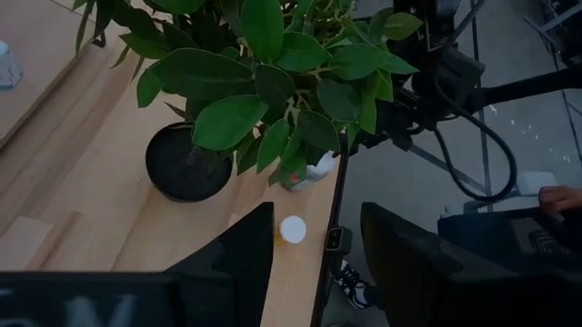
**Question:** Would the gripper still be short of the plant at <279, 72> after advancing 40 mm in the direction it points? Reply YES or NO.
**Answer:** YES

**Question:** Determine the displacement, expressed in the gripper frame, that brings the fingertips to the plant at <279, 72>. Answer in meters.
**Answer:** left by 0.017 m, up by 0.049 m, forward by 0.054 m

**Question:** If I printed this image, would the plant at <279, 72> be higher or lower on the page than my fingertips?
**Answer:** higher

